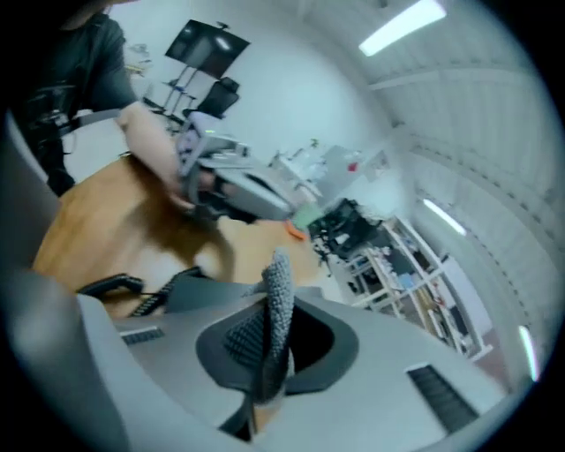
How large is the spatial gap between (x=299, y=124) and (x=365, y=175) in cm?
156.7

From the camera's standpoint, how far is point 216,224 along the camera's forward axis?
9.06 inches

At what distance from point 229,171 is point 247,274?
0.163 meters

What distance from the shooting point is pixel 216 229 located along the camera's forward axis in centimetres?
22.5

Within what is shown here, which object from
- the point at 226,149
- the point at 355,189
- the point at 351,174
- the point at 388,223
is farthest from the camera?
the point at 388,223

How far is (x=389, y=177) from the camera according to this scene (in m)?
2.290

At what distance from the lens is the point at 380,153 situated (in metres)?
2.028

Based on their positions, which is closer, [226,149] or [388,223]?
[226,149]

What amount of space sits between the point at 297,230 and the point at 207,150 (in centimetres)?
33.8

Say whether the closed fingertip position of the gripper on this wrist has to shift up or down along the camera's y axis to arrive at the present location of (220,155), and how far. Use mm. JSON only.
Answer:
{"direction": "up", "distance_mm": 139}

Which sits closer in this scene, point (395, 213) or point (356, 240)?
point (356, 240)

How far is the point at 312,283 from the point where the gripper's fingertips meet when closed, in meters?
0.262

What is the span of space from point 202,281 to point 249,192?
0.104 metres

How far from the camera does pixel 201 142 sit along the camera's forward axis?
11.9cm

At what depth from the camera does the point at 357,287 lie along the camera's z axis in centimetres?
261.1

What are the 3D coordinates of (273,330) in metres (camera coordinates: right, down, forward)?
(-0.006, 0.076, 0.080)

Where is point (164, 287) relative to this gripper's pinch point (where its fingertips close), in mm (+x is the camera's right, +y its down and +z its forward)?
(-120, 15, 2)

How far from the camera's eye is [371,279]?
2640mm

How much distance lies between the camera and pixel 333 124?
5.928 feet

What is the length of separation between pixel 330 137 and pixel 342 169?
64.0 centimetres

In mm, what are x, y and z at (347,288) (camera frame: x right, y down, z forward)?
(1317, 1274, 2367)

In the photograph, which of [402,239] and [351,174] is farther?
[402,239]

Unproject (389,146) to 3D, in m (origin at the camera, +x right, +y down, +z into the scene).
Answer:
(2.100, -1.537, 1.934)

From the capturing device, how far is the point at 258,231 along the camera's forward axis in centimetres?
30.6

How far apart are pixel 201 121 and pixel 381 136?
3.022 m

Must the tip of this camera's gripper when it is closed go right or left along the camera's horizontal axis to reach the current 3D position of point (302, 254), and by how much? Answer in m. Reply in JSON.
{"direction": "right", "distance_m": 0.068}

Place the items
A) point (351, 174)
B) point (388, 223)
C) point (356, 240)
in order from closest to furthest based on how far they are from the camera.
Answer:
1. point (356, 240)
2. point (351, 174)
3. point (388, 223)
